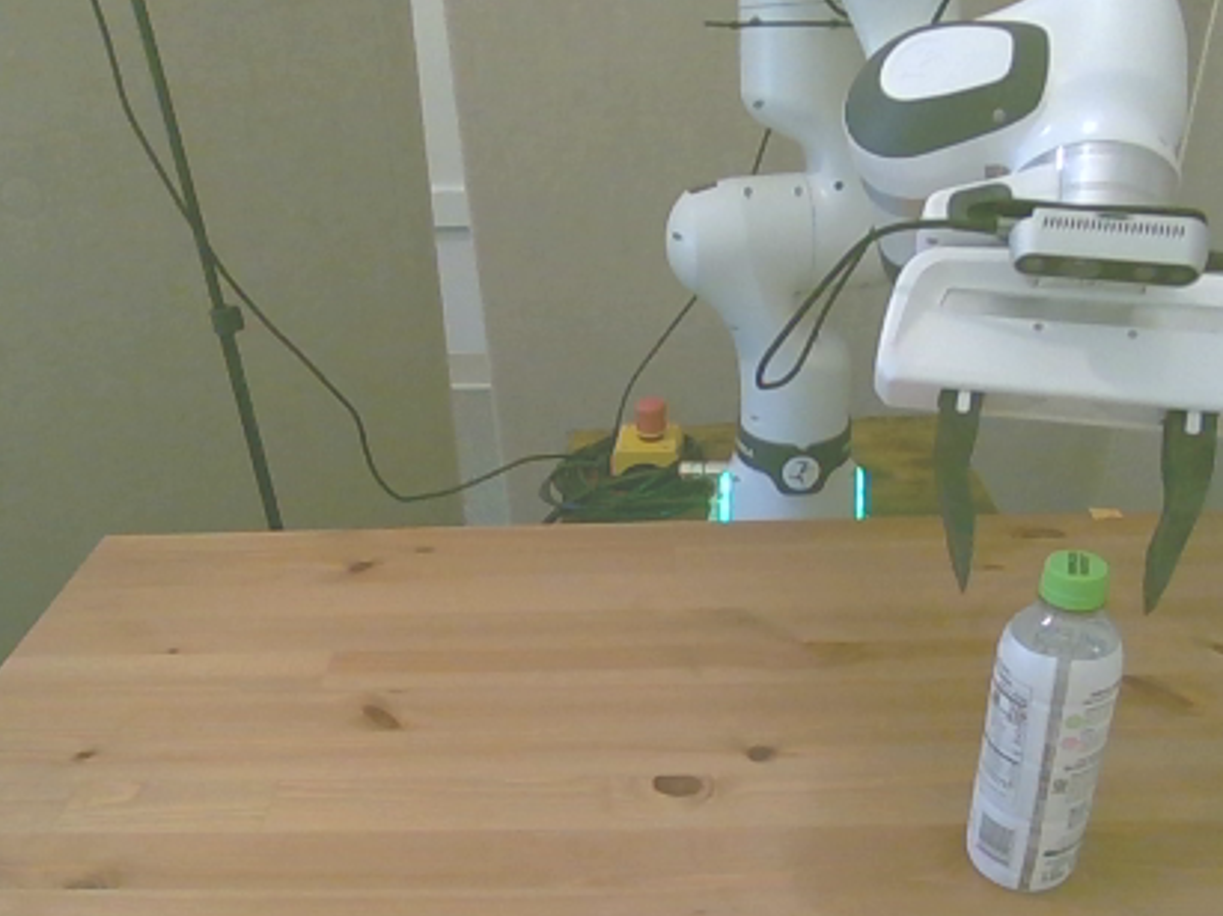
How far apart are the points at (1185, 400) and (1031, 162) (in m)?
0.15
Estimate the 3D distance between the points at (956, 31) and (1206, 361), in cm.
21.8
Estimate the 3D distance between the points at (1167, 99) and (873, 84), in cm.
14.8
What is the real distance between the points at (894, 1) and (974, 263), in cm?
27.7
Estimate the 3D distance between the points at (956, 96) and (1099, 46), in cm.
7.3
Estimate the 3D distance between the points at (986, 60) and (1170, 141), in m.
0.10
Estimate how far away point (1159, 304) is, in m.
0.57
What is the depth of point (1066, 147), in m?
0.58
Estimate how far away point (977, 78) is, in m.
0.59
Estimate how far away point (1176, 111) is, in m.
0.59
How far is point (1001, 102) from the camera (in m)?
0.59
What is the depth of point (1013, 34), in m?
0.59
